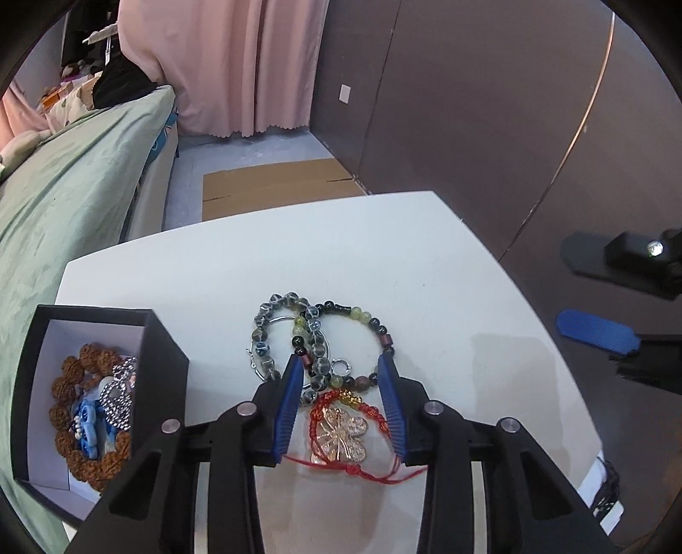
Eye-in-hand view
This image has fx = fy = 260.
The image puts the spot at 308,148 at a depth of 1.338 m.
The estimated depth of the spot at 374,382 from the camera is 0.157 m.
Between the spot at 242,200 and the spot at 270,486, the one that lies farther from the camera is the spot at 242,200.
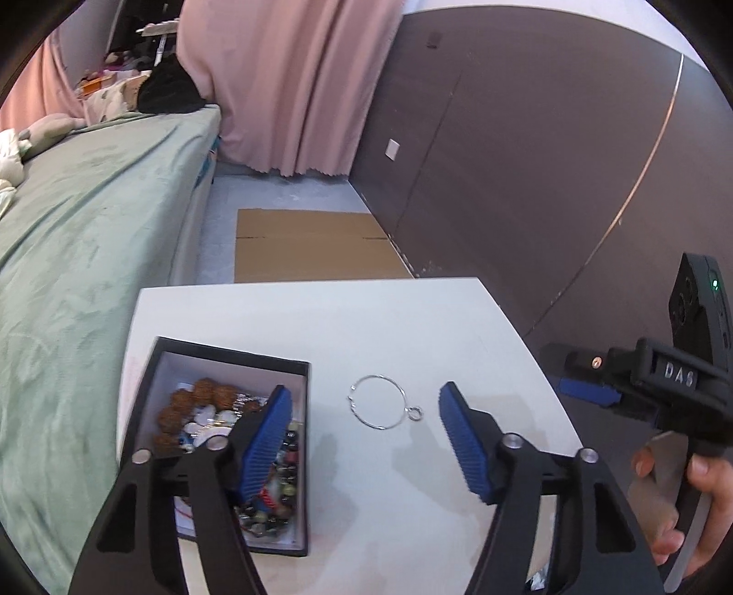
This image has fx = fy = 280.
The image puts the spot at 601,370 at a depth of 0.110 m.
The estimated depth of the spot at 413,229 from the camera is 1.124 m.
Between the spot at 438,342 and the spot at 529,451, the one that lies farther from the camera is the spot at 438,342.
